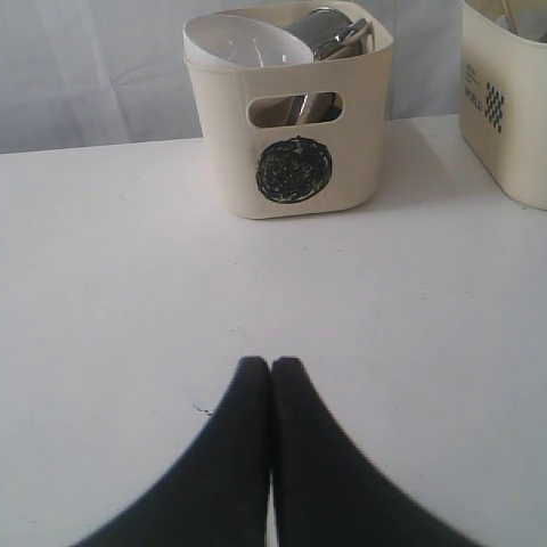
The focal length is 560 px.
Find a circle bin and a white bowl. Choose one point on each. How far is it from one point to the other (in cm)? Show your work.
Circle bin: pixel (311, 168), depth ≈ 48.7 cm
White bowl: pixel (220, 40), depth ≈ 49.9 cm
Difference in the image plane ≈ 13.9 cm
Depth difference = 49.9 - 48.7 = 1.2 cm
Distance = √(difference in the image plane² + depth difference²) = √(13.9² + 1.2²) = 14.0 cm
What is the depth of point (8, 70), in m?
0.741
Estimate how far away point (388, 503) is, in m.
0.068
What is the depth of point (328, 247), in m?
0.478
